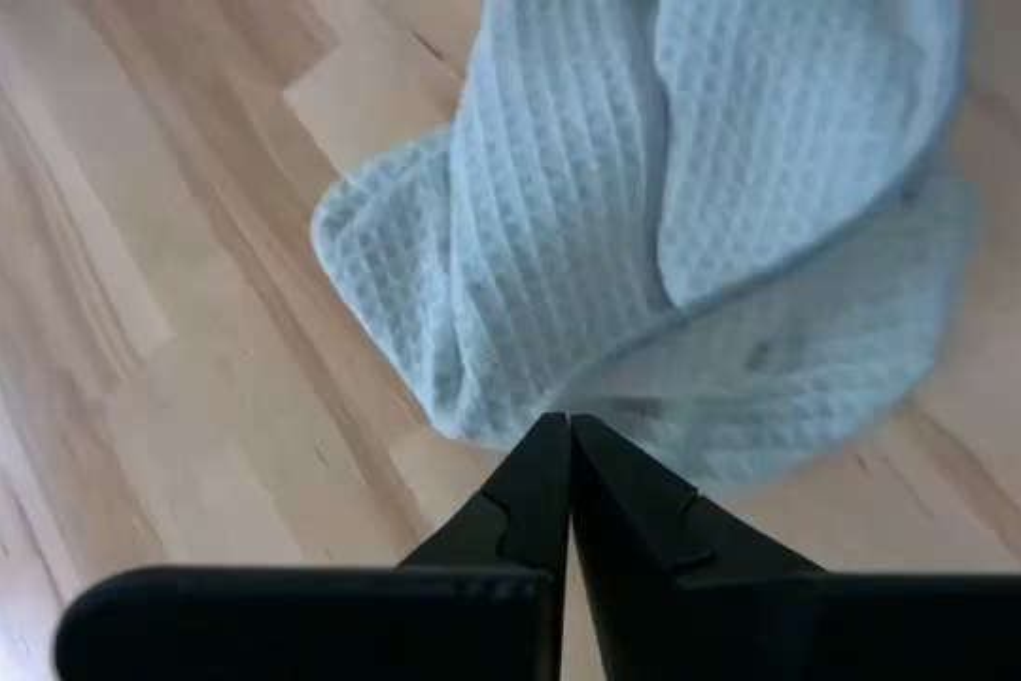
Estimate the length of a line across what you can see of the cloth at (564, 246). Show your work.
Actual span ≈ 20.3 cm
Edges: (314, 246), (969, 246)
Span in pixels = 969 − 314 = 655 px
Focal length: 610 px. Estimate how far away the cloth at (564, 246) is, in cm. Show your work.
Distance = focal length × actual span / span in pixels = 610 × 20.3 / 655 = 18.9 cm
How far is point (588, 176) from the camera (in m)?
0.177
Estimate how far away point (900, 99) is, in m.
0.160
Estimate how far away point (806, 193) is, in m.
0.170
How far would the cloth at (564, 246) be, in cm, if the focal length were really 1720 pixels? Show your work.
Distance = focal length × actual span / span in pixels = 1720 × 20.3 / 655 = 53.3 cm
